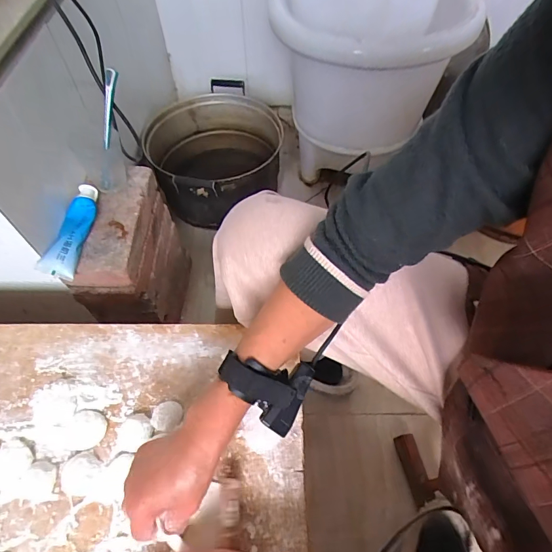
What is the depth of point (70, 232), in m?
0.597
